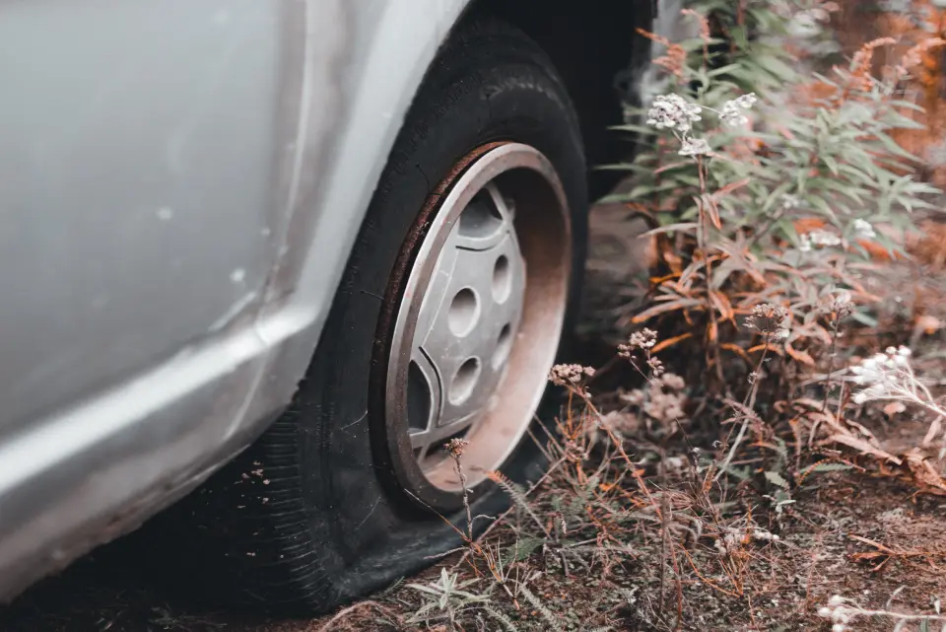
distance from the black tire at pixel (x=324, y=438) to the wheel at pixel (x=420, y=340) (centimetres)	16
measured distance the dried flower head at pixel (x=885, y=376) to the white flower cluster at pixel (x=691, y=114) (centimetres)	34
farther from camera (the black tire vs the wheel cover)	wheel cover
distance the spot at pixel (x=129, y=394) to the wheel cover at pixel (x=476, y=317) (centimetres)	46
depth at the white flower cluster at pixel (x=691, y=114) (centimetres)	140
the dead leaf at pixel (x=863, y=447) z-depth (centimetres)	136
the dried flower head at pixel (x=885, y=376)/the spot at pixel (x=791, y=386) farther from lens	spot at pixel (x=791, y=386)
